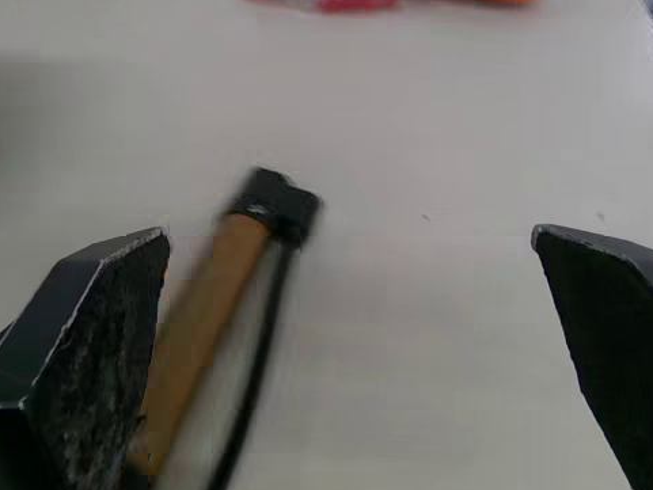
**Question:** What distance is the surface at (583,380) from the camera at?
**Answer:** 0.090 metres

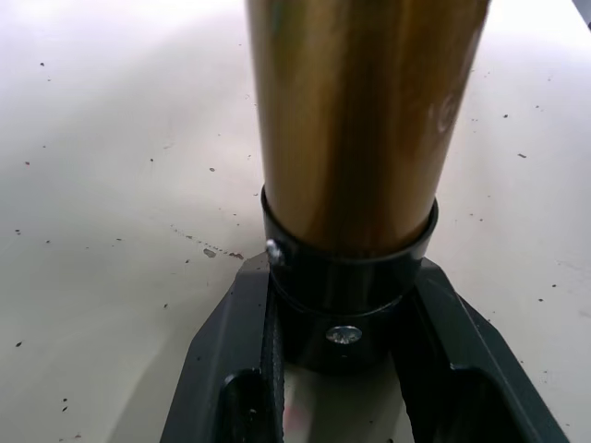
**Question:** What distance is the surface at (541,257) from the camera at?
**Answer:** 0.110 metres

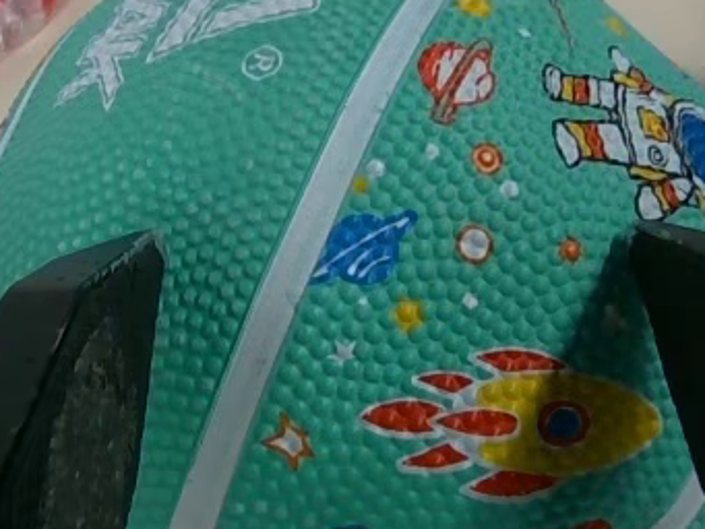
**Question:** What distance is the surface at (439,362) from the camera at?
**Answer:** 0.098 metres

